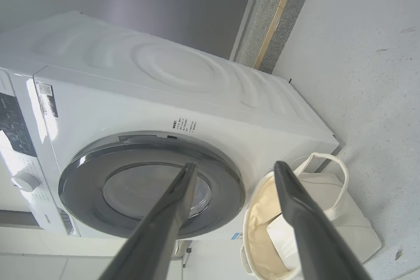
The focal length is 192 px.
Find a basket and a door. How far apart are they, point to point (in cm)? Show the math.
Basket: pixel (354, 222), depth: about 42.0 cm
Door: pixel (77, 194), depth: about 48.0 cm
Gap in the image plane: about 66.4 cm
Depth gap = 48.0 - 42.0 = 6.0 cm
Straight-line distance = sqrt(gap in the image plane^2 + depth gap^2) = sqrt(66.4^2 + 6.0^2) = 66.7 cm
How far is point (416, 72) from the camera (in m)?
0.422
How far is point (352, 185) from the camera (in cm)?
52.2
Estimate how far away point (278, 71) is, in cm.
101.1
